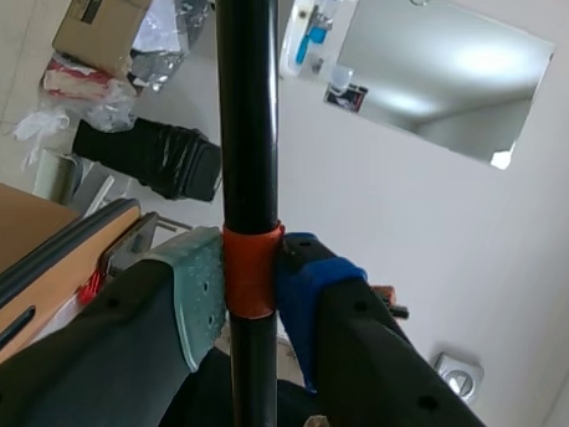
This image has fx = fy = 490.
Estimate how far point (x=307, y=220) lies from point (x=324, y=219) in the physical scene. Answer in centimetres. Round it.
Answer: Roughly 8 centimetres.
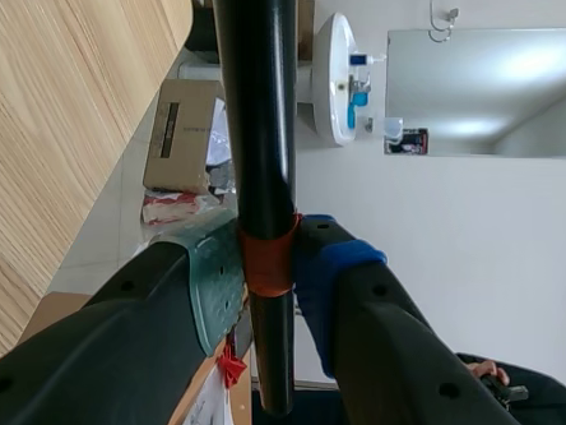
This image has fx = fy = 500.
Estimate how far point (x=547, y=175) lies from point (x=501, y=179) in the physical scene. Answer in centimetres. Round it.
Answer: Roughly 20 centimetres.
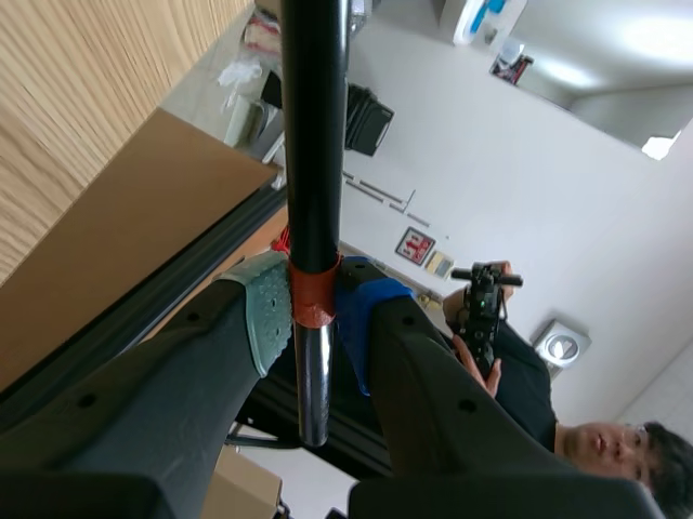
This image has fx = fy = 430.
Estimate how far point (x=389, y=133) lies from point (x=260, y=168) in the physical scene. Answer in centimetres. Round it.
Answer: Roughly 162 centimetres.
